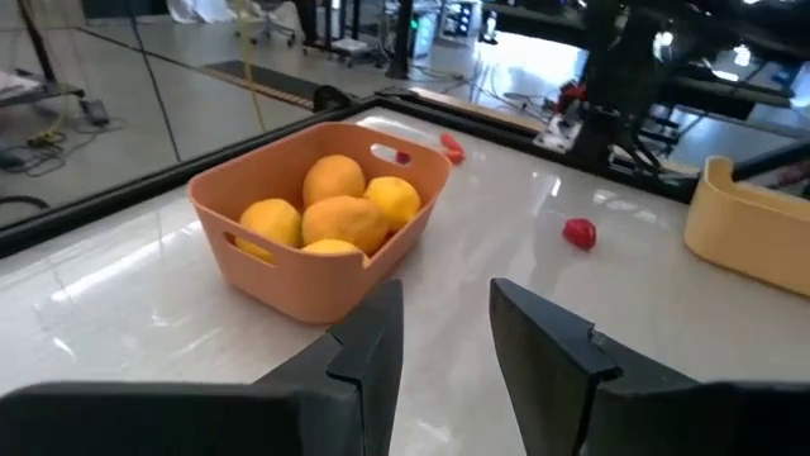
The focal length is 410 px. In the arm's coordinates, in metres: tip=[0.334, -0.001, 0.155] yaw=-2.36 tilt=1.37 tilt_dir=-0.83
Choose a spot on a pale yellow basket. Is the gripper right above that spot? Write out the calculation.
Pale yellow basket: pixel (760, 222)
Spot straight below the gripper: below the image
Gap right in the image ≈ 0.340 m
Gap up in the image ≈ 0.250 m
Image right, in the arm's axes = (cos(yaw), sin(yaw)) = (cos(-2.36), sin(-2.36)) = (-0.710, -0.704)
Image up, in the arm's axes = (-sin(yaw), cos(yaw)) = (0.704, -0.710)
Move = gap right × image right + gap up × image up = 0.340 × (-0.710, -0.704) + 0.250 × (0.704, -0.710) = (-0.065, -0.417) m
New position = tip + move = (0.334, -0.001) + (-0.065, -0.417) = (0.269, -0.418) m
Length of the move = √((-0.065)² + (-0.417)²) = 0.422 m
Lined up (within 0.02 m)? 0.422 ≥ 0.02, so no
